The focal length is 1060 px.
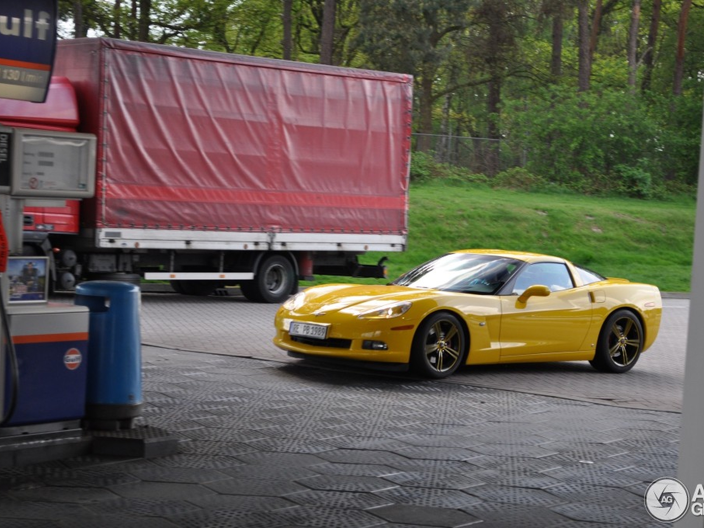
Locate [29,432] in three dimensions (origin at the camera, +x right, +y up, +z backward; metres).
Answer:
(-2.01, -1.05, -6.65)

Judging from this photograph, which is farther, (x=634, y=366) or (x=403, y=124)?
(x=403, y=124)

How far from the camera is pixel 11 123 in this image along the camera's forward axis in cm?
1585

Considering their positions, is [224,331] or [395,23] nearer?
[224,331]

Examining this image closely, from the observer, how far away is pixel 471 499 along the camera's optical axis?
6115 millimetres

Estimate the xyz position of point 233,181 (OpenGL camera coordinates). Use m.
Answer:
(-2.03, 1.42, -18.19)

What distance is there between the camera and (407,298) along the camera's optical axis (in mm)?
10683

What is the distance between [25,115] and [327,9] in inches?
732

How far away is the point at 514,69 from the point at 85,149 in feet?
136

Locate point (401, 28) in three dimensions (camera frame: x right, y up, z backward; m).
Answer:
(1.80, 8.57, -38.77)

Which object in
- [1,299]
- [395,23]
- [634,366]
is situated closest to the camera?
[1,299]

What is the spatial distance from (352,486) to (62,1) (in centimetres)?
3025

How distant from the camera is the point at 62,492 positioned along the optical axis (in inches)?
234

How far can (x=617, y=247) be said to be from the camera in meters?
31.3

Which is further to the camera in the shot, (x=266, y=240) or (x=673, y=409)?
(x=266, y=240)

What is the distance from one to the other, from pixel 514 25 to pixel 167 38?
15246 mm

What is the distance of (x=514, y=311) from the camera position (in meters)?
11.2

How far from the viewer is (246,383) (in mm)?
9947

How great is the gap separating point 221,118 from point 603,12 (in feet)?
127

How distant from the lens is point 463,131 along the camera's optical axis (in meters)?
63.2

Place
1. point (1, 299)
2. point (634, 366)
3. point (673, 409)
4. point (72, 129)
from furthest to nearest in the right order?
point (72, 129) → point (634, 366) → point (673, 409) → point (1, 299)

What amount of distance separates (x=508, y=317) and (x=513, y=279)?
0.51 meters

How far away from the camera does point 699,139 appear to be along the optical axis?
138ft
